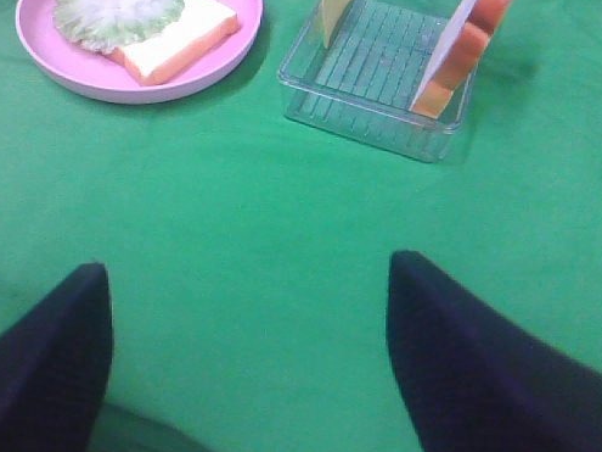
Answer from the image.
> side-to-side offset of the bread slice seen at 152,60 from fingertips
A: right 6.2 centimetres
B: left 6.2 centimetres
B
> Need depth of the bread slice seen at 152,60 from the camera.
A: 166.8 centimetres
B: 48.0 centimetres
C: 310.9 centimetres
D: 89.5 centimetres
B
